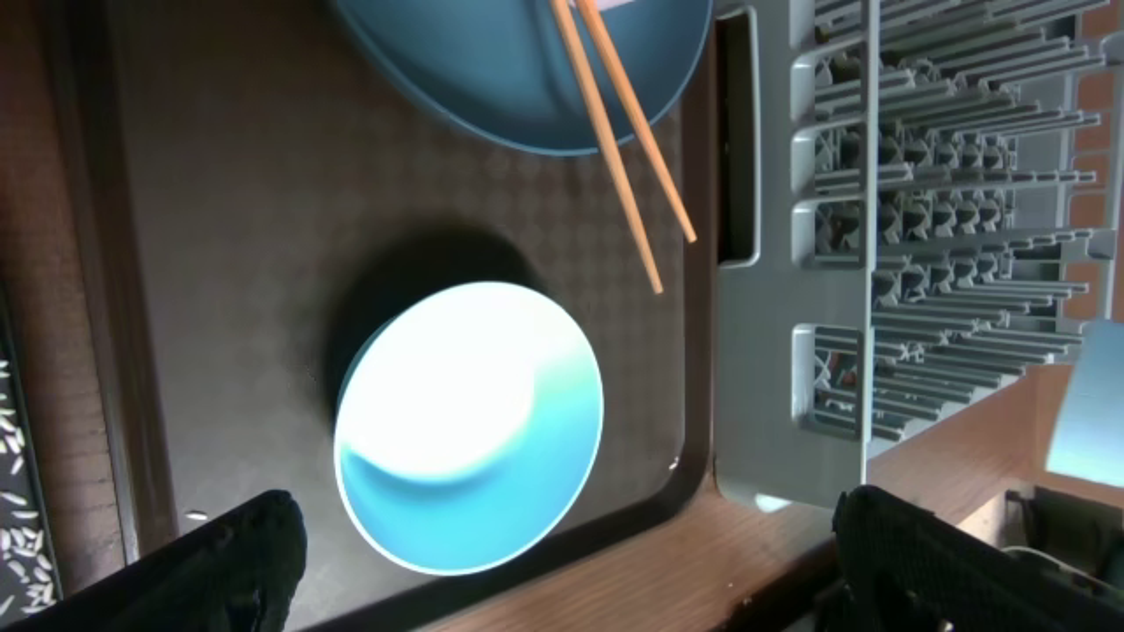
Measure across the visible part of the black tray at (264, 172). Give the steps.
True size ≈ 29.9 cm
Opposite edges: (92, 314), (710, 314)
Size in the image = 710 - 92 = 618 px
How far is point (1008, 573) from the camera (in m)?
0.065
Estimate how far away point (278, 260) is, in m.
0.225
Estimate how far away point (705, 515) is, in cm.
39.4
